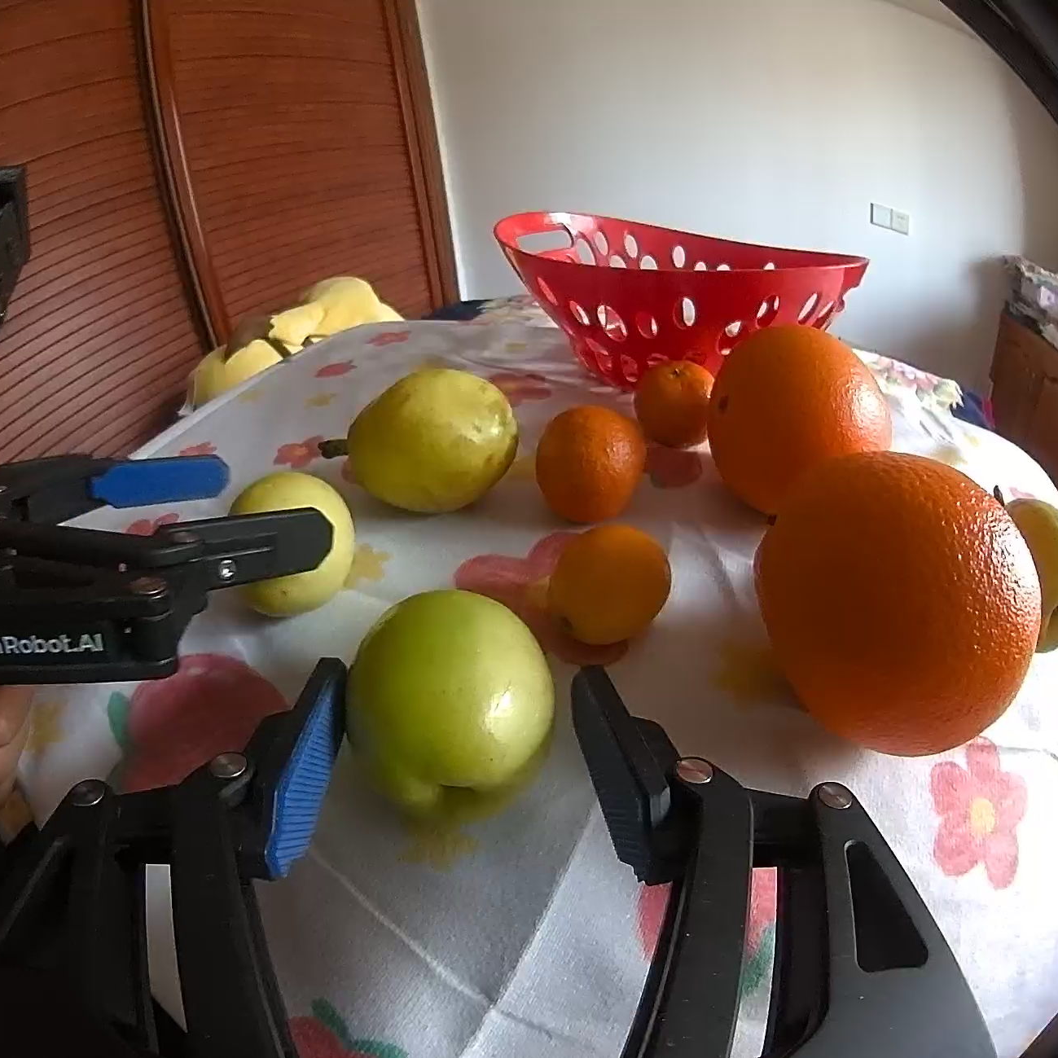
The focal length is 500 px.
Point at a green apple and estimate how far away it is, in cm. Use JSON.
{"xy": [449, 701], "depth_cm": 9.5}
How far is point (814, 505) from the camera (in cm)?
9.7
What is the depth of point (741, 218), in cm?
143.0
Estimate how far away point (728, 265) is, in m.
0.330
